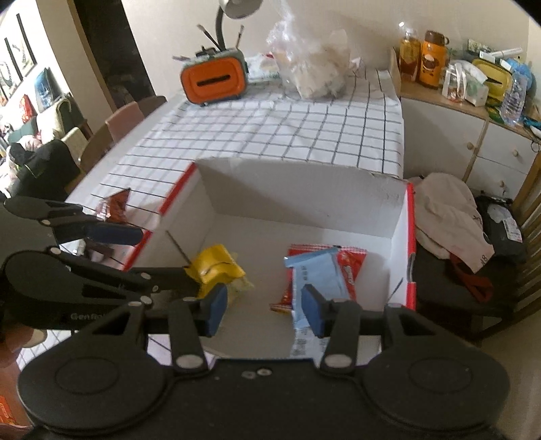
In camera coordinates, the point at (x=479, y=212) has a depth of sixty-one centimetres.
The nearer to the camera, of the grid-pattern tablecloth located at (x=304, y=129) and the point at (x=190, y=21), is the grid-pattern tablecloth located at (x=304, y=129).
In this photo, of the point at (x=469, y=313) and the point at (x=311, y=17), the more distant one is the point at (x=311, y=17).
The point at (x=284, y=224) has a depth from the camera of thirty-seven centimetres.
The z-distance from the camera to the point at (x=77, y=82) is one hundred forty-two centimetres.
